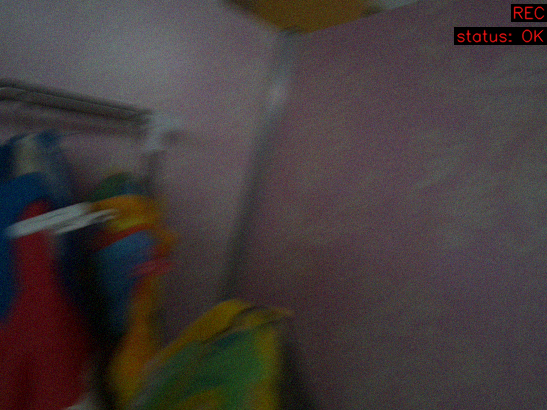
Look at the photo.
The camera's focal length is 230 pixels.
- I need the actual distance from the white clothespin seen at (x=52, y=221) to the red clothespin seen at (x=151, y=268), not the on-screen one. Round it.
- 11 cm
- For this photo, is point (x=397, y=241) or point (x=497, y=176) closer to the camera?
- point (x=497, y=176)
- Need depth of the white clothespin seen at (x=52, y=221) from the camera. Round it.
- 23 cm
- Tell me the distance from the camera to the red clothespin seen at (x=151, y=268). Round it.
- 29 cm
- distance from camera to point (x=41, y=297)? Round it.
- 20 cm
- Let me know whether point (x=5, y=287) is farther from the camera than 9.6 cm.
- yes
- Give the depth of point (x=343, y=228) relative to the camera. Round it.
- 42 cm
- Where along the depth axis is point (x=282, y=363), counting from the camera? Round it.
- 7 cm
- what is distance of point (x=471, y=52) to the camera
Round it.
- 27 cm
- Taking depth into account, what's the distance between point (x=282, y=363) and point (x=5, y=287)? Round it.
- 30 cm
